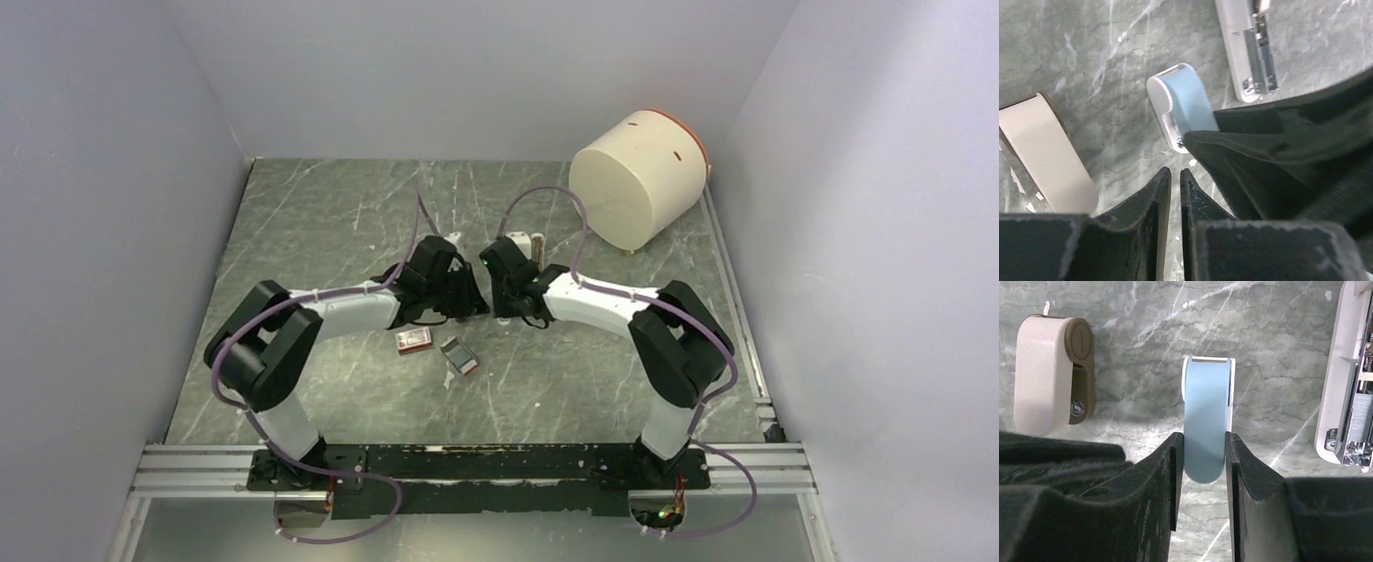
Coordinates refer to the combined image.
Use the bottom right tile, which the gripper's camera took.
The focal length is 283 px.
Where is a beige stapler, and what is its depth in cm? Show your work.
Pixel: (1046, 373)
Opposite edges: (1053, 430), (1057, 317)
Apparent size = √((1057 - 1053)² + (430 - 317)²) = 113 px
Physical size ≈ 5.9 cm
Depth = focal length · physical size / apparent size = 283 · 5.9 / 113 = 14.8 cm
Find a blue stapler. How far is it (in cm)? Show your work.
Pixel: (1207, 393)
Opposite edges: (1184, 418), (1231, 421)
Apparent size = √((1231 - 1184)² + (421 - 418)²) = 47 px
Physical size ≈ 2.4 cm
Depth = focal length · physical size / apparent size = 283 · 2.4 / 47 = 14.5 cm
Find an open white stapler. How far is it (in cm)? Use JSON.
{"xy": [1332, 380], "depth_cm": 15.7}
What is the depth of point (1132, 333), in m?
0.168
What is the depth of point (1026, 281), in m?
0.166
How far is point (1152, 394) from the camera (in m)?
0.177
